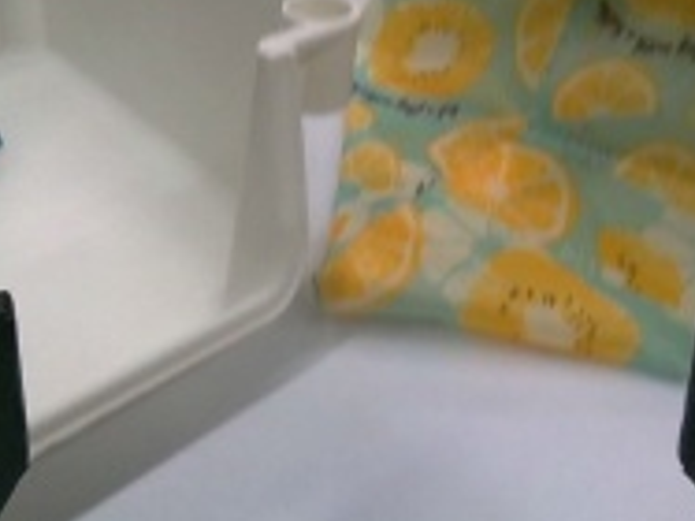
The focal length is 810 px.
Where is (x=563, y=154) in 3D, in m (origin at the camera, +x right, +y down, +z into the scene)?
(0.068, -0.034, 0.267)

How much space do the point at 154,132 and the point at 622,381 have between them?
17.2 centimetres

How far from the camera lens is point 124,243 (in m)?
0.247

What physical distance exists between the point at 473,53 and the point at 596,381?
117 mm

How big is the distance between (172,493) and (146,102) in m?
0.149

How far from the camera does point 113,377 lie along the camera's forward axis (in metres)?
0.174

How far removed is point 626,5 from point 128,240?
0.551 feet

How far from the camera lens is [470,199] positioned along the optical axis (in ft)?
0.832

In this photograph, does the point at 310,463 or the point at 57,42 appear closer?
the point at 310,463

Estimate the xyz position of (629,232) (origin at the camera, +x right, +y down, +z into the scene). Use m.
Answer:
(0.084, -0.008, 0.252)

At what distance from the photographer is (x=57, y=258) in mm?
239

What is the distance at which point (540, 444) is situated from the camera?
0.671 ft

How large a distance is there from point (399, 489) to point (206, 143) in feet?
0.423

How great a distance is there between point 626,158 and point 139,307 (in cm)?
15.7

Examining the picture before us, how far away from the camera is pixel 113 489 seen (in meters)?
0.181

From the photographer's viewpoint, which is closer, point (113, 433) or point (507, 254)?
point (113, 433)

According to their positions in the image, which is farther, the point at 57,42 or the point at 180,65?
the point at 57,42

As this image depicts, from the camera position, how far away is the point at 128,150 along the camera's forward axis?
11.03 inches

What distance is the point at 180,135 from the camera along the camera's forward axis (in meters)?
0.270

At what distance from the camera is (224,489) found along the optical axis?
18.4 centimetres

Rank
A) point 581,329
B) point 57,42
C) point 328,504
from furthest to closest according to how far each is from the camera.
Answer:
point 57,42 > point 581,329 > point 328,504

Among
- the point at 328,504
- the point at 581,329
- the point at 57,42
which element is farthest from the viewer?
the point at 57,42

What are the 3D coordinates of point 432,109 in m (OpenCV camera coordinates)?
(0.028, -0.050, 0.276)
